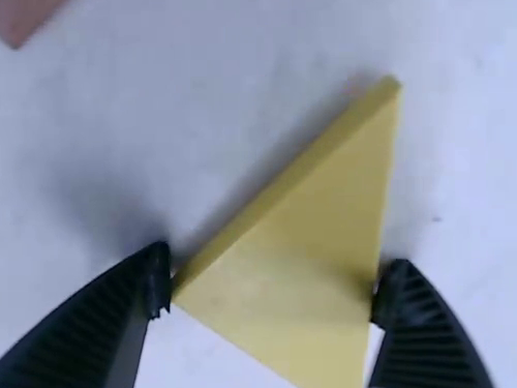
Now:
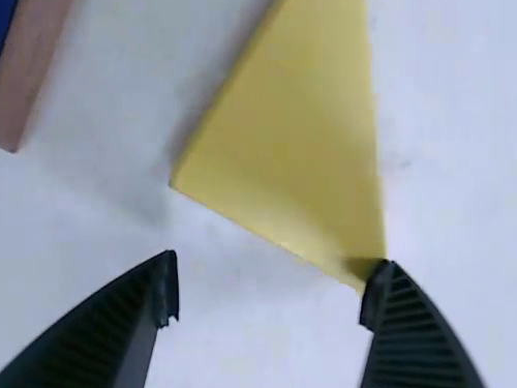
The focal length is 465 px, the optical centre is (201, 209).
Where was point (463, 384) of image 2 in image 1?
on the gripper
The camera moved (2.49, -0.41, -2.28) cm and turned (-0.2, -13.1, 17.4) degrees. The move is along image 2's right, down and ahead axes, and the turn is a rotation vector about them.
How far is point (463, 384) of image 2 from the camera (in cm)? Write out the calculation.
Same point in image 1: it moves with the camera, so can't triangulate
Depth by eye ≈ 8.2 cm
